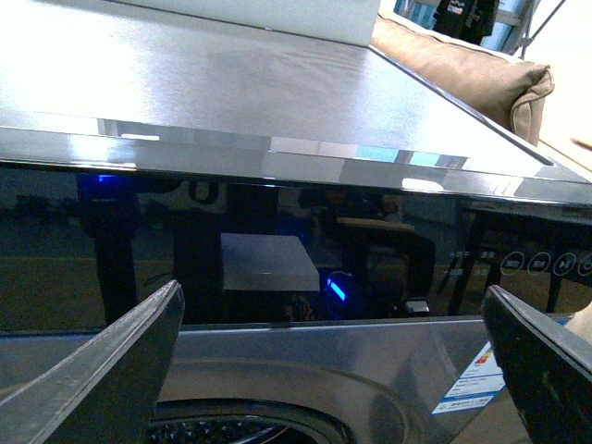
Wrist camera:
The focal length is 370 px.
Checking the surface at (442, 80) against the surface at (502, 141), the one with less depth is the surface at (502, 141).
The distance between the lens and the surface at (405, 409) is 326mm.
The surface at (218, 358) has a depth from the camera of 242mm.
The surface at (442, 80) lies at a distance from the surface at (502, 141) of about 389mm.
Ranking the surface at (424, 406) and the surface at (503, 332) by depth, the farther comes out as the surface at (424, 406).
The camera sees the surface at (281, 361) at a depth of 255mm.
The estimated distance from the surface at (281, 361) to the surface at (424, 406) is 159mm.
